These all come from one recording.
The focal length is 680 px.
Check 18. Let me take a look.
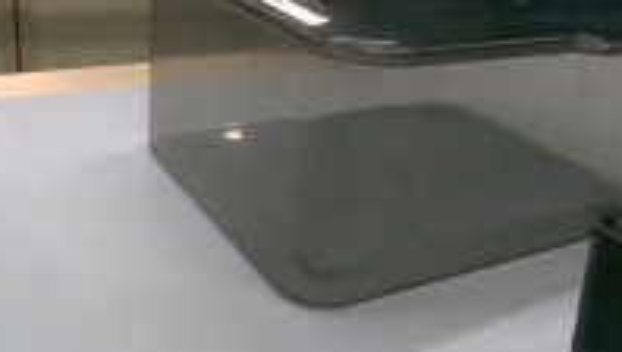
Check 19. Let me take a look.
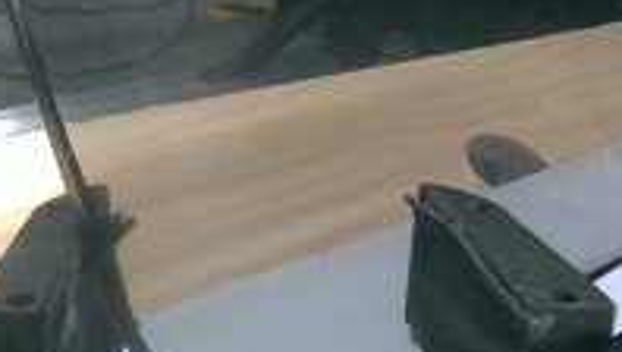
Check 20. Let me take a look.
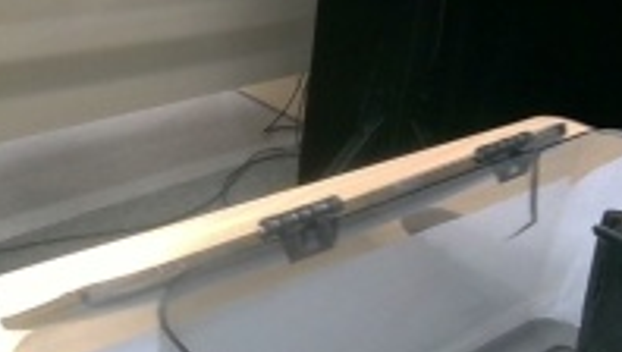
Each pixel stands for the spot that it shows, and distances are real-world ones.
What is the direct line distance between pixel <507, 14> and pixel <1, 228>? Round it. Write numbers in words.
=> one hundred nineteen centimetres
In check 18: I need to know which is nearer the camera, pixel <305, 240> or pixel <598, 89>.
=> pixel <305, 240>
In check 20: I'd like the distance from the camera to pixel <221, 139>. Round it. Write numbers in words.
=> two hundred seven centimetres
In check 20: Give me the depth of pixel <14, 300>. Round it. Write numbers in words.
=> thirty-two centimetres
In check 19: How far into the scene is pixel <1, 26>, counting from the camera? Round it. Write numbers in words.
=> one hundred twenty-eight centimetres
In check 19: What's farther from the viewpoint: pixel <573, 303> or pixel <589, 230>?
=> pixel <589, 230>
